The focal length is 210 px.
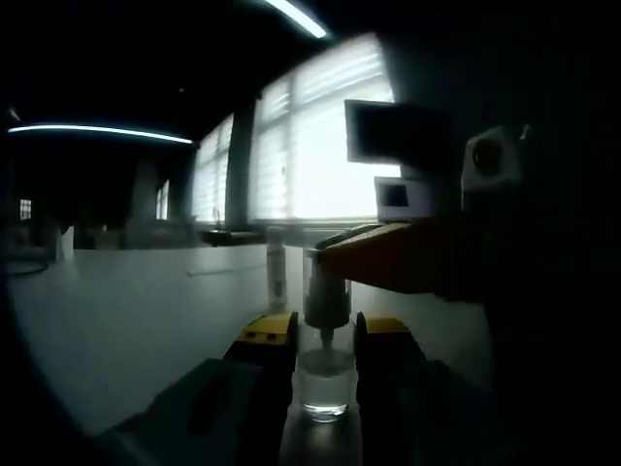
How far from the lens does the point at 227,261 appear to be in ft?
2.195

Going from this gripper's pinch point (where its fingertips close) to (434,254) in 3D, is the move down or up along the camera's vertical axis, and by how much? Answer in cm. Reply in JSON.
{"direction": "up", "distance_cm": 3.9}

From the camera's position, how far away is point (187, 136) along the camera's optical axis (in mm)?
3294

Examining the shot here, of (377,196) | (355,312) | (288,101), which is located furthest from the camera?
(288,101)

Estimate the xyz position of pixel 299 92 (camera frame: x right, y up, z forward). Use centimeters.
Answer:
(-19.3, 143.2, 190.3)

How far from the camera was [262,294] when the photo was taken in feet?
1.135

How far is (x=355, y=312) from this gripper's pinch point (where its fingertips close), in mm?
172

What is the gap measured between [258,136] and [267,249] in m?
2.405

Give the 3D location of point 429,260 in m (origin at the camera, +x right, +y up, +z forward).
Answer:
(0.043, -0.013, 0.070)

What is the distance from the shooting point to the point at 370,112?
36.67 inches

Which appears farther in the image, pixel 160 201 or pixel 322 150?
pixel 160 201

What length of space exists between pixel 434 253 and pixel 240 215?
2.615 metres

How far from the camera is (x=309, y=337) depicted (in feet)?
0.306

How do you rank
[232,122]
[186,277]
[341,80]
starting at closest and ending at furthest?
[186,277] < [341,80] < [232,122]

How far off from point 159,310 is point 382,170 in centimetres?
144.7

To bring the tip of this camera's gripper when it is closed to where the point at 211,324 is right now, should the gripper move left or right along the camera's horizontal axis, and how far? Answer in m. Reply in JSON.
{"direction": "left", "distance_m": 0.128}

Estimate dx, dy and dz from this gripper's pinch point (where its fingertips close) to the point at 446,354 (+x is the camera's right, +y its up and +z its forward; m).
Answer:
(0.123, -0.070, 0.011)

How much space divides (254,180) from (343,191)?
1.224m

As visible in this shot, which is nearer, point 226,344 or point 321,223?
point 226,344

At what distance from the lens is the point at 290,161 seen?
195.0 cm

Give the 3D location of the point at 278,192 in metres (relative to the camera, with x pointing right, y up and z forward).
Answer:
(-0.385, 0.328, 2.046)

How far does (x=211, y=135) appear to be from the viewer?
130.87 inches

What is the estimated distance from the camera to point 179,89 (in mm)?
1910

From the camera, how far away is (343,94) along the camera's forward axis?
1564mm

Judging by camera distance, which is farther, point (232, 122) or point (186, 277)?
point (232, 122)

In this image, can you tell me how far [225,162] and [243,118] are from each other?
716 mm

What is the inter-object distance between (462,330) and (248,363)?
9.02 inches
